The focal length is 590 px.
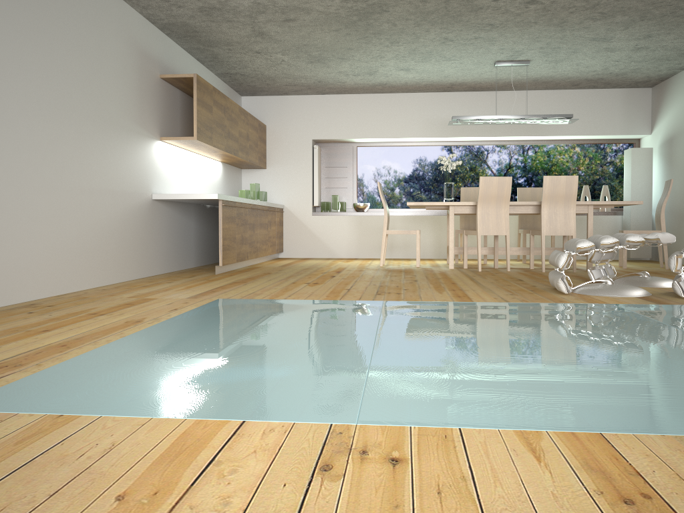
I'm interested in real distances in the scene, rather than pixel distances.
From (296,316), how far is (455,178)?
641cm

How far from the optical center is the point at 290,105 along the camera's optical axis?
8.92 metres

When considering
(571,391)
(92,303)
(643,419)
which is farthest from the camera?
(92,303)

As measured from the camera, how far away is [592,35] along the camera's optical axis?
608 centimetres

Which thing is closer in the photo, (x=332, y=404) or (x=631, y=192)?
(x=332, y=404)

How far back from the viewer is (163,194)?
575 centimetres

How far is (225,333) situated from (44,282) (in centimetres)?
199

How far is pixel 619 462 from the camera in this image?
1238 millimetres

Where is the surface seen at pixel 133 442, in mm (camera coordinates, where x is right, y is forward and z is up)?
(-475, 1350, -465)

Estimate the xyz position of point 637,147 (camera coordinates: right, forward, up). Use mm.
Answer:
(4013, 8040, 1233)

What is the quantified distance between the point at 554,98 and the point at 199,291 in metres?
6.32

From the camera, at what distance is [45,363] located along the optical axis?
2128 mm

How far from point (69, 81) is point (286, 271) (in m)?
2.87

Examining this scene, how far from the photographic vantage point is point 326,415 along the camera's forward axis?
154 cm

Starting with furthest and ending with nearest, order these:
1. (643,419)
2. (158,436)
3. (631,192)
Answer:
1. (631,192)
2. (643,419)
3. (158,436)

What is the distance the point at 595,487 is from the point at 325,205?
7.97 m

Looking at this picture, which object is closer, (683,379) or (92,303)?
(683,379)

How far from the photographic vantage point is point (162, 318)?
3.15 meters

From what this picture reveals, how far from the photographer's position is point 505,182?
633 cm

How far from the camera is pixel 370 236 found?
885cm

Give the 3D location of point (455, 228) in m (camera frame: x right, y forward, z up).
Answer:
(1.68, 8.72, 0.16)

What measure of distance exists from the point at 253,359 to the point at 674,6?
5172 millimetres

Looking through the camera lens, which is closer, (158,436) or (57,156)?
(158,436)
